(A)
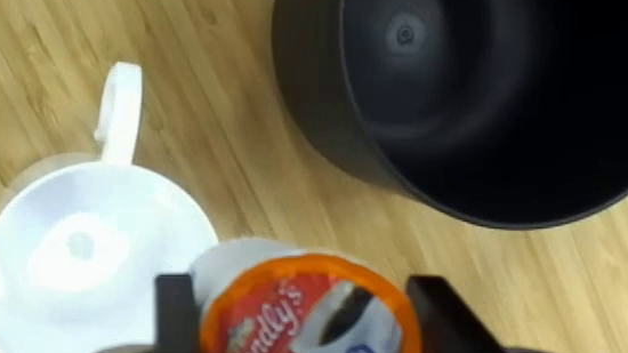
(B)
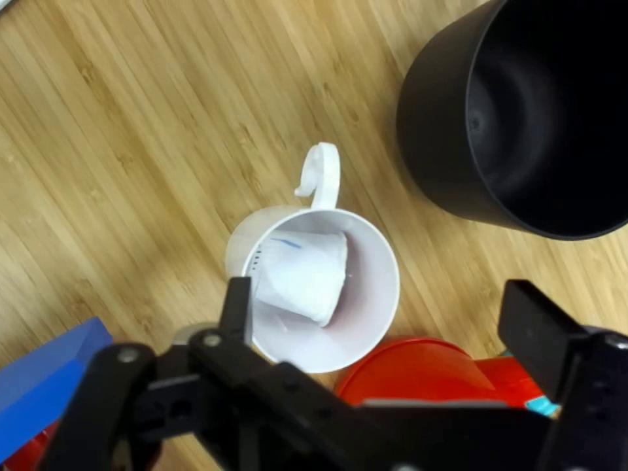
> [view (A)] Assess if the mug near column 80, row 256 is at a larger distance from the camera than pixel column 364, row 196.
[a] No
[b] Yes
a
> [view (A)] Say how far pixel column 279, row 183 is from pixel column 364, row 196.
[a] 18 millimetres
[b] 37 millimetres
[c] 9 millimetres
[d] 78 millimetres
b
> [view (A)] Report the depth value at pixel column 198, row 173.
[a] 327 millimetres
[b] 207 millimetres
a
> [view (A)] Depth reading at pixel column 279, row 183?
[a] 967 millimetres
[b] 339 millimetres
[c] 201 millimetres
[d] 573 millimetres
b
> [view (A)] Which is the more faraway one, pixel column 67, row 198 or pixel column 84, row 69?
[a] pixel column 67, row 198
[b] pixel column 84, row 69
b
